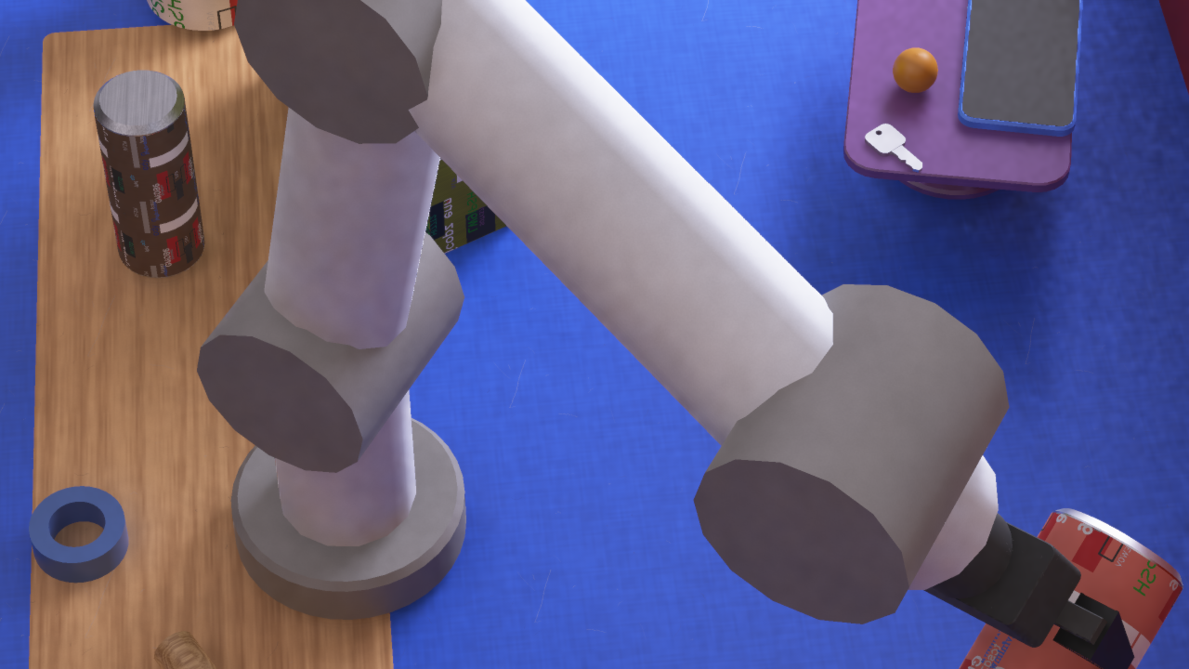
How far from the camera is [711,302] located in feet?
4.47

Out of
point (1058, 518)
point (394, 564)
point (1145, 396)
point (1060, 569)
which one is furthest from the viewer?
point (1145, 396)

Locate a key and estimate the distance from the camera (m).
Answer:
[892, 146], 1.889 m

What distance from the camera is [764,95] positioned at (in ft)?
6.70

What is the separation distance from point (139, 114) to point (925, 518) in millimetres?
681

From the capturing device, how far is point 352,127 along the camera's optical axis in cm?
145.5

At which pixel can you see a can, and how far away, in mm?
[150,173], 1864 mm

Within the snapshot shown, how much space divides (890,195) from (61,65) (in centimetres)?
54.1

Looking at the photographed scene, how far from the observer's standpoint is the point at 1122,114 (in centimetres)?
203.0

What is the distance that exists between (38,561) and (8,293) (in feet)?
0.69

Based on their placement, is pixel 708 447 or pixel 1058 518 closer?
pixel 1058 518

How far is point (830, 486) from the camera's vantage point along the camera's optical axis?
130.9 cm

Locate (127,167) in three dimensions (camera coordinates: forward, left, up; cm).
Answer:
(186.1, 27.3, 9.8)

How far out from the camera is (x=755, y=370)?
1354mm

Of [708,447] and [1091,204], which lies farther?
[1091,204]

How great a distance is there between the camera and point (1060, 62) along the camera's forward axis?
6.320 feet

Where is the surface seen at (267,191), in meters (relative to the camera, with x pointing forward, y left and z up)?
(1.986, 0.204, 0.089)

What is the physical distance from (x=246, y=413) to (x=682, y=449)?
297mm

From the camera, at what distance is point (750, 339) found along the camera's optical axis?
135.8 cm
